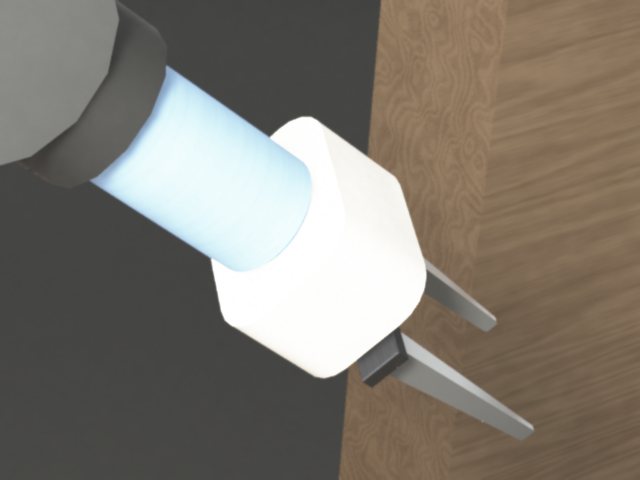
Operator: How far does the camera sit from the spot at (89, 222)?
Robot: 2.78 m
Operator: Depth to the spot at (139, 237), please.
Robot: 2.75 m
Operator: Tell me how far it is between the spot at (195, 218) and the spot at (326, 19).
Robot: 2.73 m
Operator: What distance separates the spot at (326, 19) from the camera?
Robot: 3.37 m
Operator: What is the distance between the camera and the spot at (254, 101)?
Robot: 3.11 m
